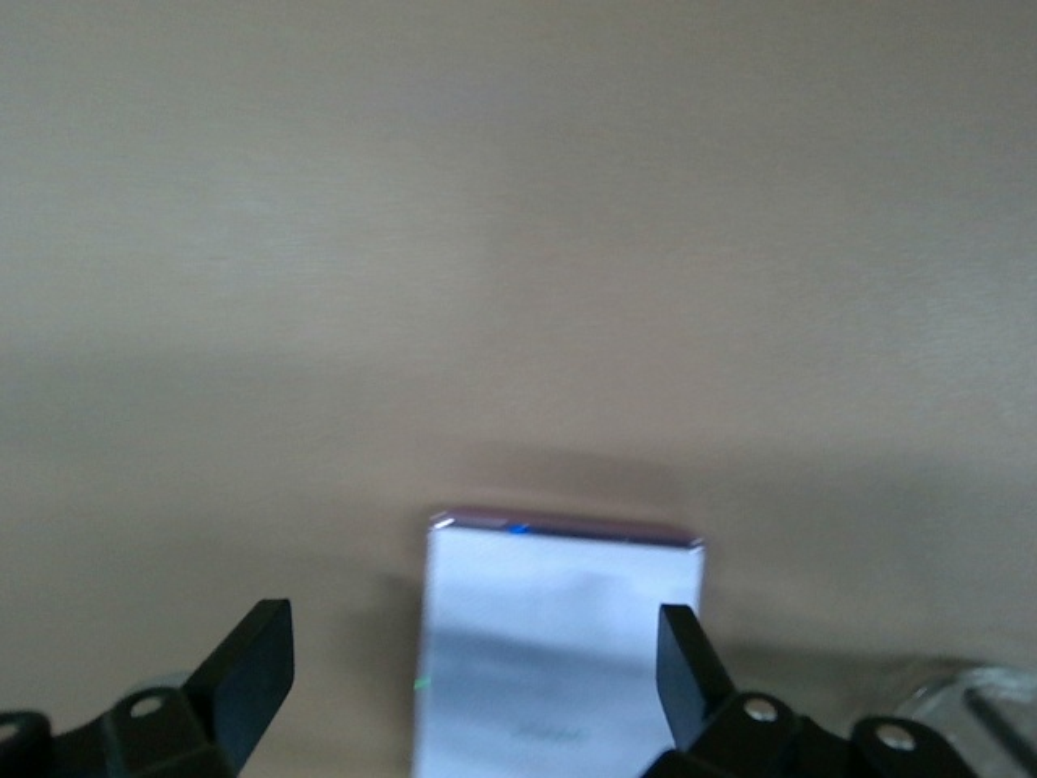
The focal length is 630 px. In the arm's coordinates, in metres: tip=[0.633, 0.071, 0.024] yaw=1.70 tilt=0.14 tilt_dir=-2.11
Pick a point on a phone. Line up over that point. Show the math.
Phone: at (535, 684)
Where the gripper would land: (489, 601)
Offset right in the image ≈ 0.013 m
Offset up in the image ≈ -0.024 m
Image right, in the arm's axes = (cos(yaw), sin(yaw)) = (cos(1.70), sin(1.70)) = (-0.129, 0.992)
Image up, in the arm's axes = (-sin(yaw), cos(yaw)) = (-0.992, -0.129)
Move = offset right × image right + offset up × image up = 0.013 × (-0.129, 0.992) + (-0.024) × (-0.992, -0.129) = (0.022, 0.016) m
New position = tip + move = (0.633, 0.071) + (0.022, 0.016) = (0.655, 0.087) m
Length of the move = √(0.022² + 0.016²) = 0.027 m
Lined up before the move (within 0.02 m)? 0.027 ≥ 0.02, so no
